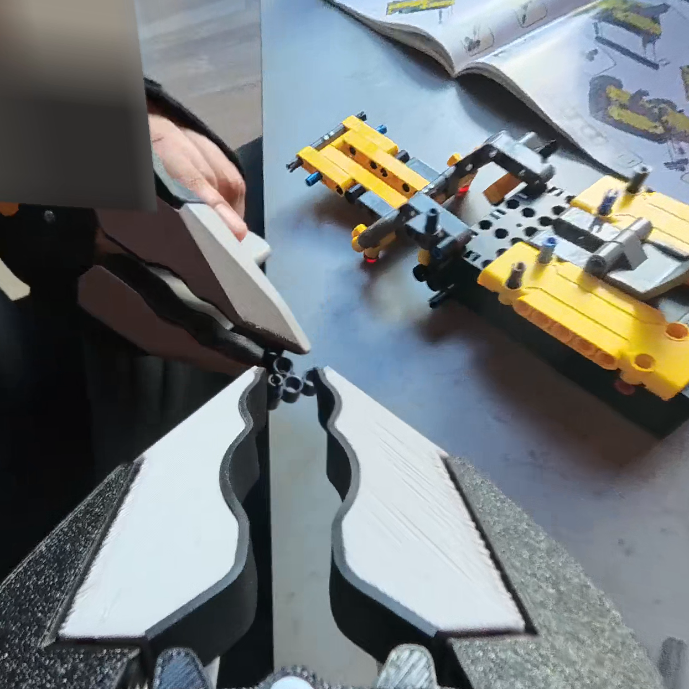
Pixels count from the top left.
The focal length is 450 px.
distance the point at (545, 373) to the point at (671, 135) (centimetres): 15
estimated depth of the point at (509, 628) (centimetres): 6
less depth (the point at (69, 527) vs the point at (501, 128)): point at (69, 527)
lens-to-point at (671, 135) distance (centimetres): 26
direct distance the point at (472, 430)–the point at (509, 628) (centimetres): 12
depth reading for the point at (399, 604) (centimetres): 6
